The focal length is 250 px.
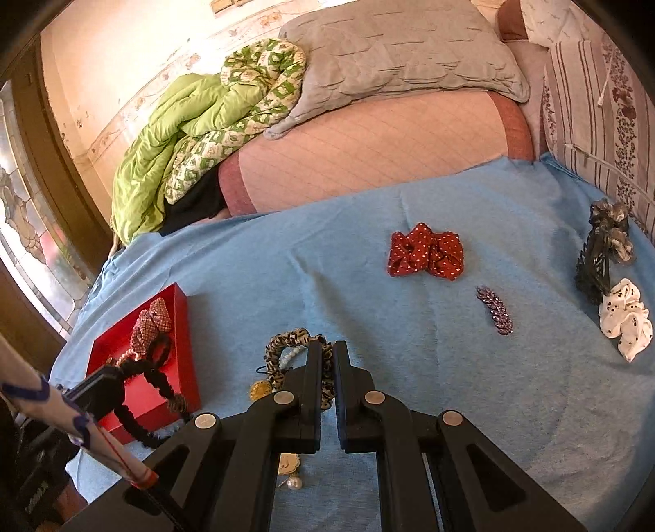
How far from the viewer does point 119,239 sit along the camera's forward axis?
71.9 cm

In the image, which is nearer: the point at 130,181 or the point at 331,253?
the point at 331,253

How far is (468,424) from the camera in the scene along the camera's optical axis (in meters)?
0.061

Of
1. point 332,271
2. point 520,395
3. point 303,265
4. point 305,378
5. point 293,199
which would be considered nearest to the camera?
point 305,378

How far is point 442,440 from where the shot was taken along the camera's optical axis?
59mm

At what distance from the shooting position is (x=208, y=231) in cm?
56.5

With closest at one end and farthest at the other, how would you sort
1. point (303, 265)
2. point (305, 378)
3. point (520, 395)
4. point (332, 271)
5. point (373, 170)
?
1. point (305, 378)
2. point (520, 395)
3. point (332, 271)
4. point (303, 265)
5. point (373, 170)

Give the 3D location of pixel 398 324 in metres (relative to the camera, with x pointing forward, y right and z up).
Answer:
(0.238, 0.075, -0.042)

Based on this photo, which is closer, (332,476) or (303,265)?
(332,476)

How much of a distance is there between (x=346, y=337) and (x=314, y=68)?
0.535 metres

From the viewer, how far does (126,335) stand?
362 millimetres

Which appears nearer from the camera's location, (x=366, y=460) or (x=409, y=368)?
(x=366, y=460)

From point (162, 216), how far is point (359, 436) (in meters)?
0.826

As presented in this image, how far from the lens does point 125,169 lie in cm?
56.5

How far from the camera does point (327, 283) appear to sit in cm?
31.2

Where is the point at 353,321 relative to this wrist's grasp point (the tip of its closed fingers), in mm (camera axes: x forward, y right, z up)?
(127, 31, -4)

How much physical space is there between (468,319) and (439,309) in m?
0.033

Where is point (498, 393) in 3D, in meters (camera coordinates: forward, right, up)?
(0.152, 0.142, -0.090)

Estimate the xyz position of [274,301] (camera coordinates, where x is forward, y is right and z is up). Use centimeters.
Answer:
(32.0, -6.3, -2.5)

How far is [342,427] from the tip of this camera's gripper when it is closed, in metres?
0.059

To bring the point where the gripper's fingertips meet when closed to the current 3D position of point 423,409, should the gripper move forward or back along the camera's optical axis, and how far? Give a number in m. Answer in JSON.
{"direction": "forward", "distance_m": 0.041}

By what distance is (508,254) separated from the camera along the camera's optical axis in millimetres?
245

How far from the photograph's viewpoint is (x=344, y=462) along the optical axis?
0.156m

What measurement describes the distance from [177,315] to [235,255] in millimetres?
169

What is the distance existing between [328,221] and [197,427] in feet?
1.321

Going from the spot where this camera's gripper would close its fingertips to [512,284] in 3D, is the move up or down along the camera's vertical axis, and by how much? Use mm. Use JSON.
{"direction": "up", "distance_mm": 35}

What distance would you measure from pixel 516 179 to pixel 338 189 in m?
0.384
